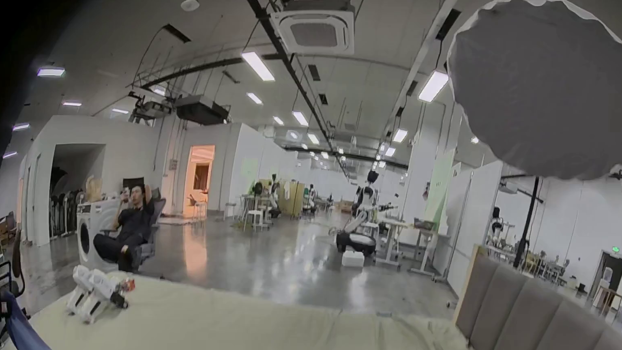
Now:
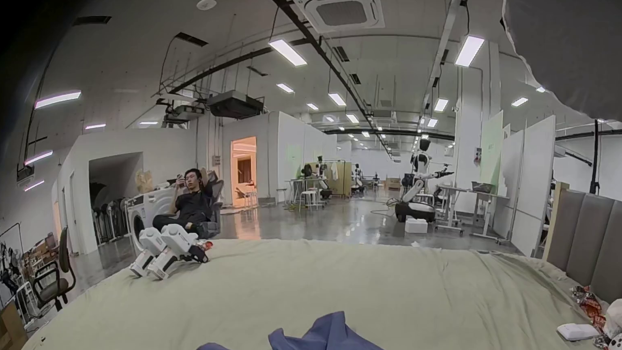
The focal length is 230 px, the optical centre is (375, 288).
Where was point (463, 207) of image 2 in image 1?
[406, 239]
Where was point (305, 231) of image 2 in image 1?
[249, 252]
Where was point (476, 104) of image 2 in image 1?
[433, 138]
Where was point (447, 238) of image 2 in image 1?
[382, 273]
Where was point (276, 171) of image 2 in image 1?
[229, 184]
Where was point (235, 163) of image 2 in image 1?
[193, 168]
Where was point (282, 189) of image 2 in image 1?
[232, 204]
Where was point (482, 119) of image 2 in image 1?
[436, 153]
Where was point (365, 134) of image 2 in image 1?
[324, 154]
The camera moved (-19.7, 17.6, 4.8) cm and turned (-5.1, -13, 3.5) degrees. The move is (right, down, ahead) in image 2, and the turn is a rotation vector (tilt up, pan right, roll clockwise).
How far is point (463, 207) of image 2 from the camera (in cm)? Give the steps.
In image 1: (406, 239)
Lens distortion: too large to triangulate
Depth by eye ≈ 479.9 cm
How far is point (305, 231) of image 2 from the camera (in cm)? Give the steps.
In image 1: (249, 252)
Lens distortion: too large to triangulate
Depth by eye ≈ 334.3 cm
